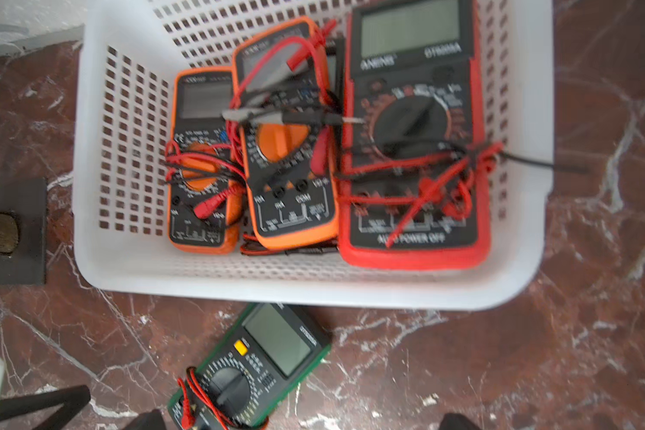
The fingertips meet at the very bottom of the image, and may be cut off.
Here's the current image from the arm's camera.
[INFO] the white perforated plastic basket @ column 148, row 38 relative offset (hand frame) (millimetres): left: 154, up: 143, forward: 293
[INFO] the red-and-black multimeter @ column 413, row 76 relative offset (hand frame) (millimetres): right: 74, up: 103, forward: 159
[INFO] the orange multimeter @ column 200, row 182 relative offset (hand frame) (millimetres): left: 100, up: 21, forward: 229
